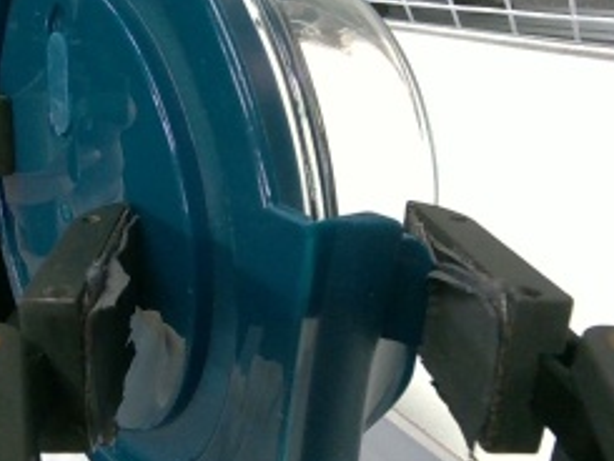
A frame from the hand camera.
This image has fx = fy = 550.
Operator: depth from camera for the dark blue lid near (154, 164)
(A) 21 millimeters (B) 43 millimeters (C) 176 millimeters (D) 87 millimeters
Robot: (D) 87 millimeters
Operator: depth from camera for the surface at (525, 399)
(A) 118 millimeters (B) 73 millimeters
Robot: (B) 73 millimeters
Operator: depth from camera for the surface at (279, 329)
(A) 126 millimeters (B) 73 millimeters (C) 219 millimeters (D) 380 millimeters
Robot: (B) 73 millimeters
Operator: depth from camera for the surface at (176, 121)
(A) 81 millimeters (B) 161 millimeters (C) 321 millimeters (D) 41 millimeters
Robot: (A) 81 millimeters
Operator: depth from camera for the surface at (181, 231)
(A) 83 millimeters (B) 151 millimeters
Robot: (A) 83 millimeters
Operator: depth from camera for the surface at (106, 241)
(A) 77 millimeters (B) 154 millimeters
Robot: (A) 77 millimeters
